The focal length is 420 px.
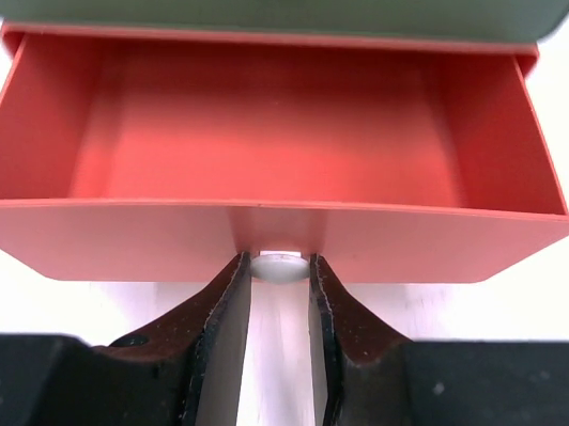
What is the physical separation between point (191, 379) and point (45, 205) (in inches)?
2.80

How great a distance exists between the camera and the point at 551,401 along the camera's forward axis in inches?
1.19

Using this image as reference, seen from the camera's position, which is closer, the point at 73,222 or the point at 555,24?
the point at 73,222

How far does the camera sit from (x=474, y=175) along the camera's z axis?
0.184 metres

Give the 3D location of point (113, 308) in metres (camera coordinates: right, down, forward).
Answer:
(-0.097, 0.054, 0.240)

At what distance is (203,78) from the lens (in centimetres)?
21.4

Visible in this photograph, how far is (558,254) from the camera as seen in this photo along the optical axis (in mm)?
273

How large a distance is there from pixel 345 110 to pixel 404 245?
98 millimetres

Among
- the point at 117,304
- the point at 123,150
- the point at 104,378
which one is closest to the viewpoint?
the point at 104,378

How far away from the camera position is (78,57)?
0.613 feet

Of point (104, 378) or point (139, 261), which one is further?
point (139, 261)

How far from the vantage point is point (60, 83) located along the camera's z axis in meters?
0.172

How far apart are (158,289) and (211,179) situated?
9.3 cm

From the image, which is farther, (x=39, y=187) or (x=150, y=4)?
(x=39, y=187)

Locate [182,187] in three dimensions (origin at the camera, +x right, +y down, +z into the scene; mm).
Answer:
(-45, -11, 185)

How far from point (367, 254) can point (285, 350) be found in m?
0.115

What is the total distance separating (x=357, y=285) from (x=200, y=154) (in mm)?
125

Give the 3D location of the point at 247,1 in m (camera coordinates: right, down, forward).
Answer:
(-0.011, -0.065, 0.130)

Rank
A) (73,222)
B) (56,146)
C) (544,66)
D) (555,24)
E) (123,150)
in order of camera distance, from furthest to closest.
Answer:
1. (544,66)
2. (123,150)
3. (56,146)
4. (555,24)
5. (73,222)

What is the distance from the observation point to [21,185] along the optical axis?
0.145m

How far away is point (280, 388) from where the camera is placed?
224 mm

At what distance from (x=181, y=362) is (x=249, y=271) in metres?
0.079

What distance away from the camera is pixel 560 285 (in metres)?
0.262
